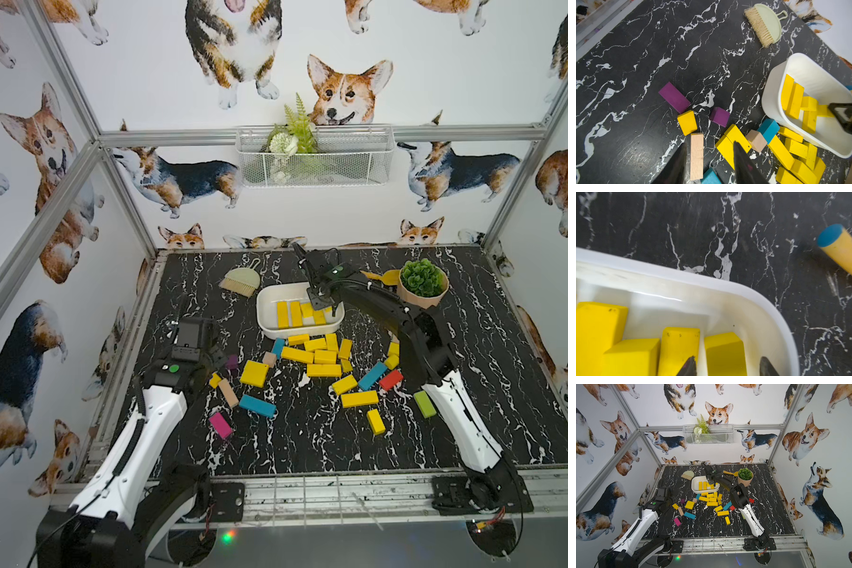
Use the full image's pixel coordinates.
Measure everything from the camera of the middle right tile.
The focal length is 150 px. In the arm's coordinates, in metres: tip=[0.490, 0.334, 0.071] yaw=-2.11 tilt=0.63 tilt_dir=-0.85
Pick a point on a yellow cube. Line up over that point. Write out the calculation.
Yellow cube: at (724, 361)
Going straight down, the gripper lands at: (725, 356)
Error right in the image: about -0.001 m
Error up in the image: about -0.003 m
Image right, in the arm's axes = (cos(yaw), sin(yaw)) = (cos(-2.11), sin(-2.11)) = (-0.513, -0.858)
Image up, in the arm's axes = (-sin(yaw), cos(yaw)) = (0.858, -0.513)
Move = error right * image right + error up * image up = -0.001 * (-0.513, -0.858) + (-0.003) * (0.858, -0.513) = (-0.002, 0.002) m
Target = tip + move = (0.490, 0.334) + (-0.002, 0.002) = (0.488, 0.336) m
Distance to move = sqrt((-0.002)^2 + 0.002^2) = 0.003 m
Already lined up (within 0.02 m)? 0.003 < 0.02, so yes
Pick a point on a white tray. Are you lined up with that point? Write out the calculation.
White tray: at (770, 307)
Going straight down, the gripper lands at: (725, 356)
Error right in the image: about 0.021 m
Error up in the image: about 0.036 m
Image right, in the arm's axes = (cos(yaw), sin(yaw)) = (cos(-2.11), sin(-2.11)) = (-0.513, -0.858)
Image up, in the arm's axes = (-sin(yaw), cos(yaw)) = (0.858, -0.513)
Move = error right * image right + error up * image up = 0.021 * (-0.513, -0.858) + 0.036 * (0.858, -0.513) = (0.020, -0.036) m
Target = tip + move = (0.490, 0.334) + (0.020, -0.036) = (0.510, 0.298) m
Distance to move = sqrt(0.020^2 + (-0.036)^2) = 0.041 m
Lined up (within 0.02 m)? 0.041 >= 0.02, so no
